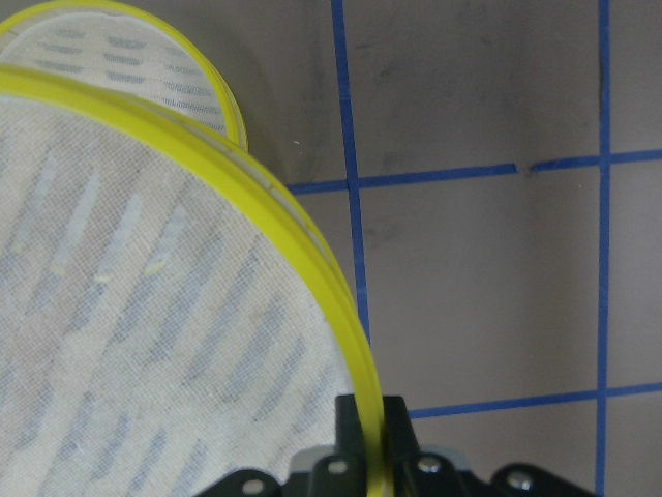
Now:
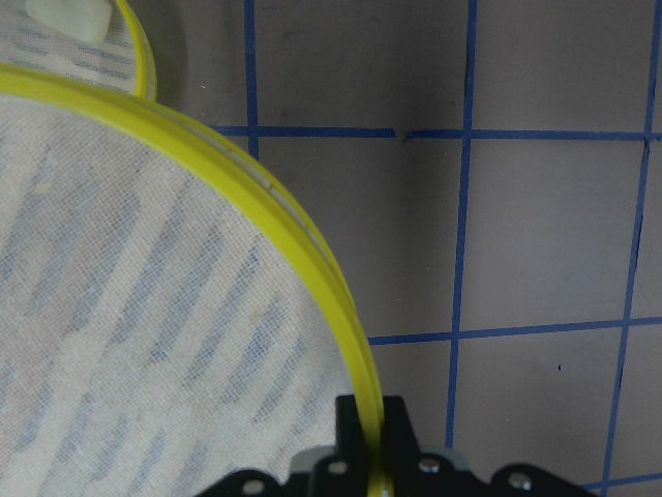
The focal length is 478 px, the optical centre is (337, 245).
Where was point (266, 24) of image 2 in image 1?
[360, 64]
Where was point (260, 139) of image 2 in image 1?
[361, 191]
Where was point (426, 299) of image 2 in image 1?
[564, 355]
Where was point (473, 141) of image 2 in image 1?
[612, 167]
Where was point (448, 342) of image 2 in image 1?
[593, 401]
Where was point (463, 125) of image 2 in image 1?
[600, 150]
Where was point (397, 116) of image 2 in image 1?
[518, 148]
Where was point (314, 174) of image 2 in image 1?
[425, 224]
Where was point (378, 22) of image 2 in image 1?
[488, 43]
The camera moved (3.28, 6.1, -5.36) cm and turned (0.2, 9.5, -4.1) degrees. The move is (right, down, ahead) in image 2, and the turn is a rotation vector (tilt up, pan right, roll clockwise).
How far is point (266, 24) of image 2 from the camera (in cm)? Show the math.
Same point in image 1: (360, 64)
Lens distortion: small
Without the rotation = (360, 64) rotated by (-0.2, -9.5, 4.1) degrees = (293, 65)
Shift in y = 65 − 24 = 41 px
Pixels from centre = 65 − 245 = -180 px
Depth = (focal length × move down − pixels from centre × move ahead) / shift = (478 × 6.1 − (-180) × (-5.36)) / 41 = (2915.8 − 964.8) / 41 = 1951 / 41 = 47.6 cm
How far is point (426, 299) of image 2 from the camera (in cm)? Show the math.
Same point in image 1: (564, 355)
Lens distortion: small
Without the rotation = (564, 355) rotated by (-0.2, -9.5, 4.1) degrees = (466, 362)
Shift in y = 362 − 299 = 63 px
Pixels from centre = 362 − 245 = 117 px
Depth = (focal length × move down − pixels from centre × move ahead) / shift = (478 × 6.1 − 117 × (-5.36)) / 63 = (2915.8 − (-627.12)) / 63 = 3542.92 / 63 = 56.2 cm
